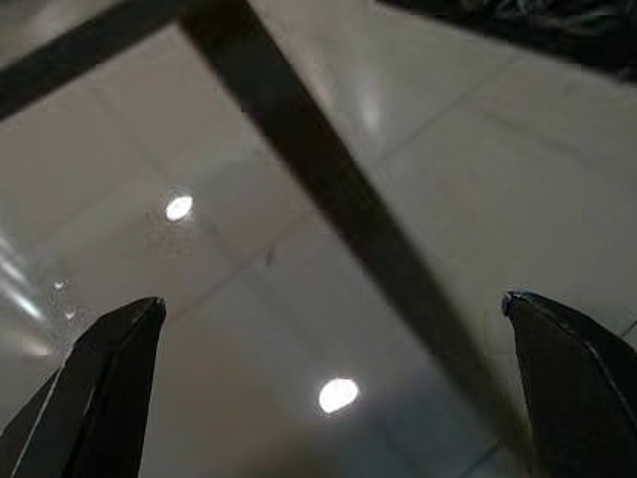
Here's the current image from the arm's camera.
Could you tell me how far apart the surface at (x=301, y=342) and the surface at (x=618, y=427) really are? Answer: About 0.896 m, straight-line.
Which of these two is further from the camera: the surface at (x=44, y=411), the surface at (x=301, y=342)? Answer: The surface at (x=301, y=342) is deeper.
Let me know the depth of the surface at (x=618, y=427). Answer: About 0.077 m from the camera.
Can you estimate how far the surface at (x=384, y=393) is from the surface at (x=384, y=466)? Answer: I'd say 0.097 m.
